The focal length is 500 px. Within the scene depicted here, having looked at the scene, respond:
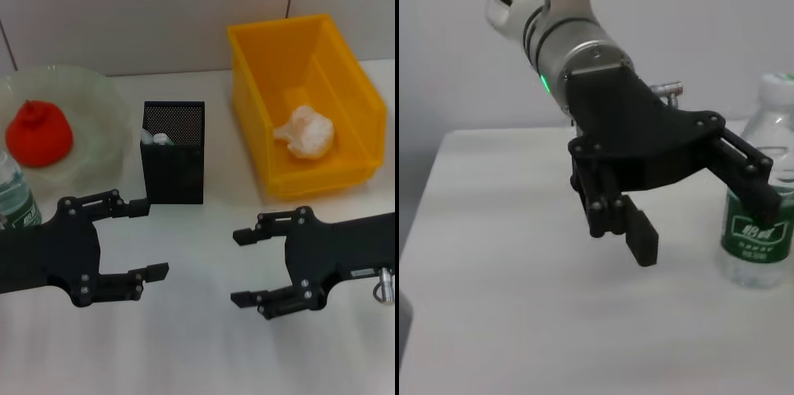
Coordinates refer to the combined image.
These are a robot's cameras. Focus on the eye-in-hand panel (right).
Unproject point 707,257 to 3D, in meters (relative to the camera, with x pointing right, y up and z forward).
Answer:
(0.106, -0.058, 0.472)

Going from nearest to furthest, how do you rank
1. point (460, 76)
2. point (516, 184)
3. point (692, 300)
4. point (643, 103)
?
point (643, 103), point (692, 300), point (516, 184), point (460, 76)

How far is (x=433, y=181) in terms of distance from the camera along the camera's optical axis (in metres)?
0.617

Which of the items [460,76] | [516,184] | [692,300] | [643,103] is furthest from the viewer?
[460,76]

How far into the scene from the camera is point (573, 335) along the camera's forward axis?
376mm

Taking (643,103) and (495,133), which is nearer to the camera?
(643,103)

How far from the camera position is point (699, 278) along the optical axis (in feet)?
1.454

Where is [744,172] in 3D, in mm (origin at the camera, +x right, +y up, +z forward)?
(79, 13, 265)

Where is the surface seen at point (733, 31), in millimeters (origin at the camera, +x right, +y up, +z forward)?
(219, 265, 795)

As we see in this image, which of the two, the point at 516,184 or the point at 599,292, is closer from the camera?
the point at 599,292

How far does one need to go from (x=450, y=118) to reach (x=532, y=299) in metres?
0.454

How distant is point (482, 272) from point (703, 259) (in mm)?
203

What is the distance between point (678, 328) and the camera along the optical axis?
15.08 inches

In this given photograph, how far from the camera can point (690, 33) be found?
789mm

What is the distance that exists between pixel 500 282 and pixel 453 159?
0.966 feet

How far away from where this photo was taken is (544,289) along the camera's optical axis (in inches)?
16.77

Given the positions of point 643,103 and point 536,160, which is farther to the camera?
point 536,160

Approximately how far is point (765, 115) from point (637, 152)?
168 mm

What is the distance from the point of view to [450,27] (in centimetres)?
72.4

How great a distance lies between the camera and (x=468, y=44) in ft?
2.424

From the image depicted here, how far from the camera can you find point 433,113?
77.4 centimetres

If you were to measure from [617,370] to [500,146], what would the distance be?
453 millimetres

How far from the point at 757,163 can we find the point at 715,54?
1.950 ft
